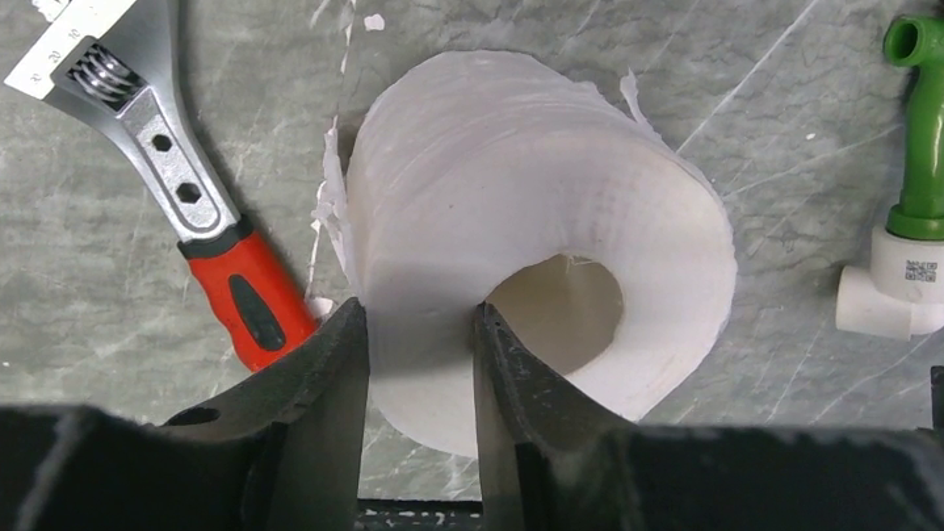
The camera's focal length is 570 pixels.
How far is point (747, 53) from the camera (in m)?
0.234
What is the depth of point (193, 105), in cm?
20.9
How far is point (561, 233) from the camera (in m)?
0.134
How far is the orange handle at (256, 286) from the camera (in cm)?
23.6
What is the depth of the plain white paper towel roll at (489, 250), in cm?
13.6
